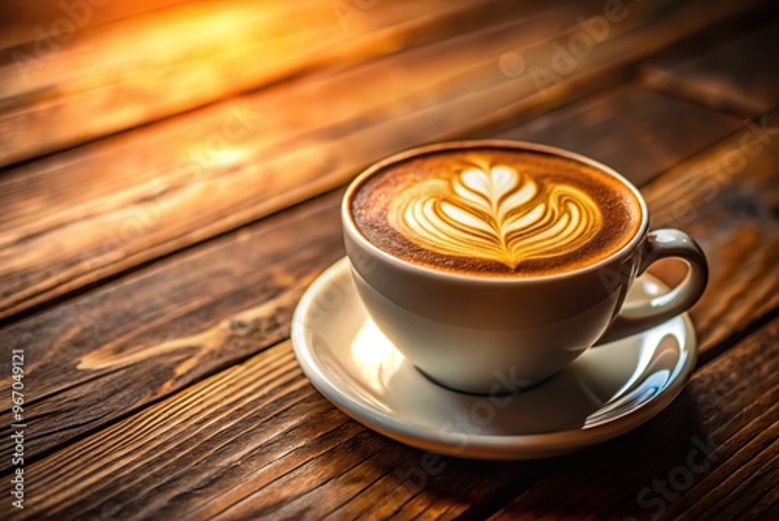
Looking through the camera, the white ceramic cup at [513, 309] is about 46.1 centimeters away.
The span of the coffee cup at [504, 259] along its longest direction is 12.9 centimeters.
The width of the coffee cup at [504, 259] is 8.8 centimeters.
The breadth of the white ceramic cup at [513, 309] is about 11.8 centimeters.
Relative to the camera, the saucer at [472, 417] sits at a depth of 48.6 centimeters.
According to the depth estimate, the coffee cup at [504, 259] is 47.6 centimeters from the camera.
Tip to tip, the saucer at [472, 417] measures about 13.5 centimeters.
